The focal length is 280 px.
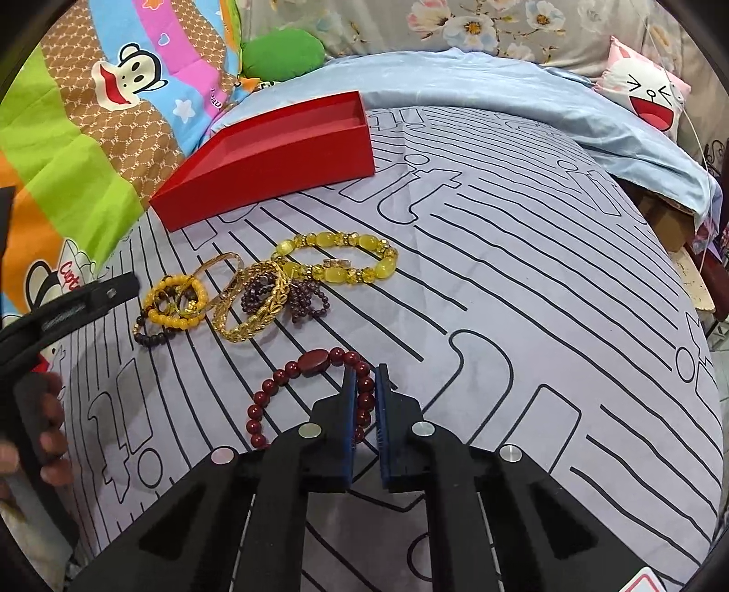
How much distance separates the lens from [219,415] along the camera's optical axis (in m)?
0.129

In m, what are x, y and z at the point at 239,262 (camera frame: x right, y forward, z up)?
(-0.096, 0.199, 0.034)

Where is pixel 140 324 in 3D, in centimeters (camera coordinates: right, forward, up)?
(-18.7, 18.0, -1.4)

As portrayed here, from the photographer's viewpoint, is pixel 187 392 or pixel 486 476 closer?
pixel 486 476

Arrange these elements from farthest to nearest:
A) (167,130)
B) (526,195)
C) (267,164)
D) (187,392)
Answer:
(167,130) > (267,164) > (526,195) > (187,392)

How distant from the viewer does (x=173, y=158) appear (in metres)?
0.386

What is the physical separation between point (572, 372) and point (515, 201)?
144mm

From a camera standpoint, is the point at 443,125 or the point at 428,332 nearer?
the point at 428,332

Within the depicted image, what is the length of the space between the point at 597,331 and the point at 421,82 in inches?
21.31

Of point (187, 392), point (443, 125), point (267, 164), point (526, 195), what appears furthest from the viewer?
point (443, 125)

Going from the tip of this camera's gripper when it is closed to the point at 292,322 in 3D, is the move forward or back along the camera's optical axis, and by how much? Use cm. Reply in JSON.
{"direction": "forward", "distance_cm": 3.1}

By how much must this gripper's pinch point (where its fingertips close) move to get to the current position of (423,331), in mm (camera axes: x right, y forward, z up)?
(28, 13, 24)

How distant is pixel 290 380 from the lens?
0.455ft

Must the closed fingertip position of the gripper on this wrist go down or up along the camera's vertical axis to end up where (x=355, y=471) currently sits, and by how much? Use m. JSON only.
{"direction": "down", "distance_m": 0.033}

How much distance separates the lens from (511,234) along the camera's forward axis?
172 millimetres

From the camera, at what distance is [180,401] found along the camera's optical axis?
137 mm

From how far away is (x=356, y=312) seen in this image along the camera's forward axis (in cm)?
15.6

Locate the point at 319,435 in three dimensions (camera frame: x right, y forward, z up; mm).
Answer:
(-13, 73, -36)

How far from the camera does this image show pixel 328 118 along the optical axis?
37.7cm

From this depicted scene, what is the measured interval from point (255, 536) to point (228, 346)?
0.439 ft

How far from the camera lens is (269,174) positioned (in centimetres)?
22.5

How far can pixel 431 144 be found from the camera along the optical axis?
276 mm

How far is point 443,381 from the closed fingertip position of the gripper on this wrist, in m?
0.035

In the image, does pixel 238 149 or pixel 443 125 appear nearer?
pixel 443 125

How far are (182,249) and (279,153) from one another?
0.132 metres

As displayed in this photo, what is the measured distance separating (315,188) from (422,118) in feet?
0.759

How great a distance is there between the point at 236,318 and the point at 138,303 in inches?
5.27
